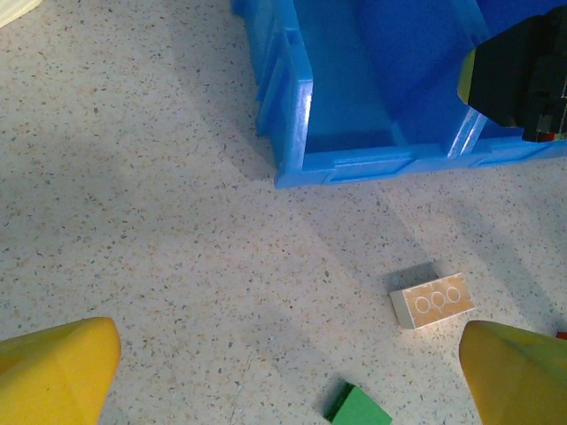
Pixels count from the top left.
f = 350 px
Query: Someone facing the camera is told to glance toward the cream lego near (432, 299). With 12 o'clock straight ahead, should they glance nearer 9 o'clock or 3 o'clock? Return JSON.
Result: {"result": "9 o'clock"}
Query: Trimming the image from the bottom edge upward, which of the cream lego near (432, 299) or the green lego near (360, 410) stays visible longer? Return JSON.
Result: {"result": "the cream lego"}
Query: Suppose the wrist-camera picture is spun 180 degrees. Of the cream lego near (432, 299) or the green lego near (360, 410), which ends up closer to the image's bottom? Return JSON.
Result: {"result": "the cream lego"}
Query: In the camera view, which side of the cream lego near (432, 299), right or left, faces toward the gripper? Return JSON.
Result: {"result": "left"}
